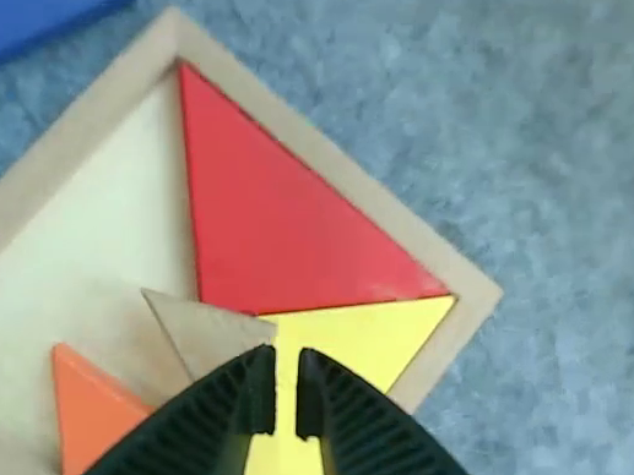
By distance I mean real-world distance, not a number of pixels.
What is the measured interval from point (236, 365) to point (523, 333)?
3.78 inches

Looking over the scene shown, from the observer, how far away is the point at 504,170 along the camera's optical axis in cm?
17.1

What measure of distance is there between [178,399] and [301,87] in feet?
0.32

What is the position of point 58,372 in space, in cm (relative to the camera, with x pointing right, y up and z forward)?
(-6.3, -3.3, 13.3)

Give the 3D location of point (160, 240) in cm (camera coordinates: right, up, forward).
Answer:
(-4.2, -0.1, 14.9)

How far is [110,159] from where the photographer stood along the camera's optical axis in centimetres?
15.0

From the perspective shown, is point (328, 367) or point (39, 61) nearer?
point (328, 367)

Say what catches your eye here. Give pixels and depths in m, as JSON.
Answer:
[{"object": "flat red triangle", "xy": [274, 222], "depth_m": 0.147}]

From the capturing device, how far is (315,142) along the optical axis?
0.498 ft

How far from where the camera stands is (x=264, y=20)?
0.534 ft

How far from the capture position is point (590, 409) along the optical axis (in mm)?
167

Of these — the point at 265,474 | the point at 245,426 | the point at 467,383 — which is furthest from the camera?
the point at 467,383

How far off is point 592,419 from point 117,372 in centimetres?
13.9

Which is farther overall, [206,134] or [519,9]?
[519,9]

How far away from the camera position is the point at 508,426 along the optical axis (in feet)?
0.53

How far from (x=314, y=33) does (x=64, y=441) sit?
0.13 metres

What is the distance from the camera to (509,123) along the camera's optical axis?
173 mm

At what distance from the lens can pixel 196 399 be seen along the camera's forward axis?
100 mm
